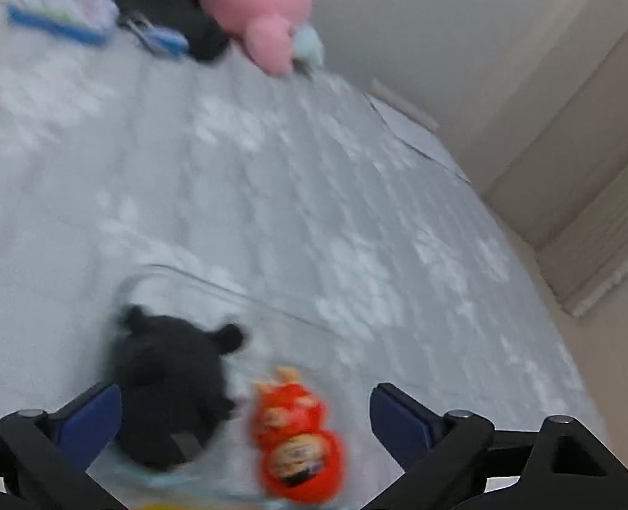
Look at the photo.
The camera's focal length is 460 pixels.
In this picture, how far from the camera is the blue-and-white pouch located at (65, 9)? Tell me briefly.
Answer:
About 19.3 inches.
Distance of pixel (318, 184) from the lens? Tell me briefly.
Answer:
It's roughly 24.6 inches from the lens.
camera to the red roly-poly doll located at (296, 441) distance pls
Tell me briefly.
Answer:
The depth is 10.5 inches.
